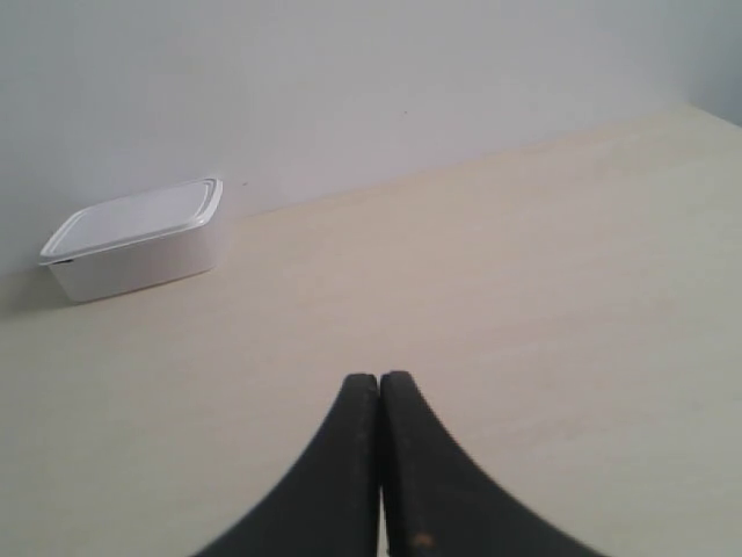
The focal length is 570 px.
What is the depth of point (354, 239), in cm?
58.8
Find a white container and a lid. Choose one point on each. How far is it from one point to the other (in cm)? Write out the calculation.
White container: pixel (132, 243), depth ≈ 58.3 cm
Lid: pixel (155, 214), depth ≈ 61.8 cm
Gap in the image plane ≈ 3.4 cm
Depth gap = 61.8 − 58.3 = 3.5 cm
Total distance = √(gap in the image plane² + depth gap²) = √(3.4² + 3.5²) = 4.9 cm
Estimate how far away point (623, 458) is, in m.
0.31
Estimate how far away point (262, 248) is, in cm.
62.0
